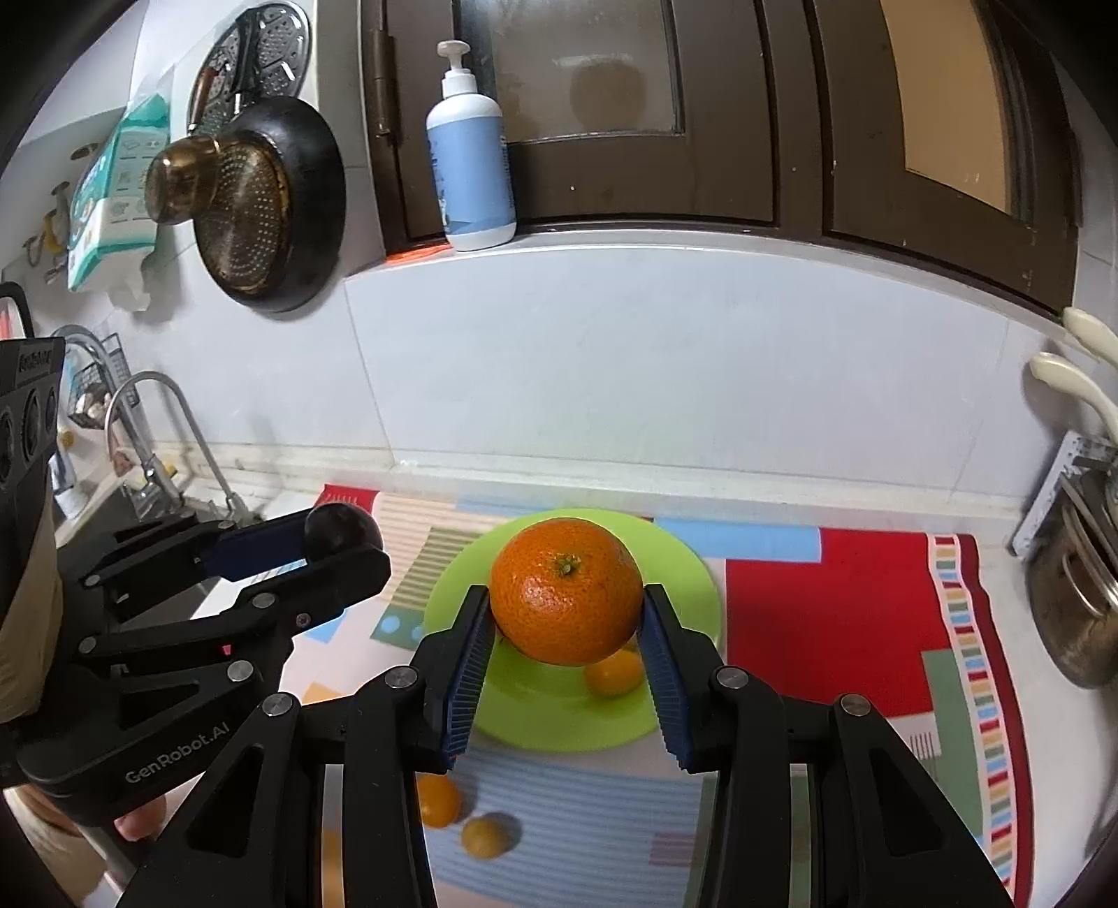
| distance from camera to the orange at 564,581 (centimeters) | 10.2 |
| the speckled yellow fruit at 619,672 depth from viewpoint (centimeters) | 24.7 |
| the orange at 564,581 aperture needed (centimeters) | 4.0 |
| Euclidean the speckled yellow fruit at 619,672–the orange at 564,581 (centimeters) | 17.6 |
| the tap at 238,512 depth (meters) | 0.424 |
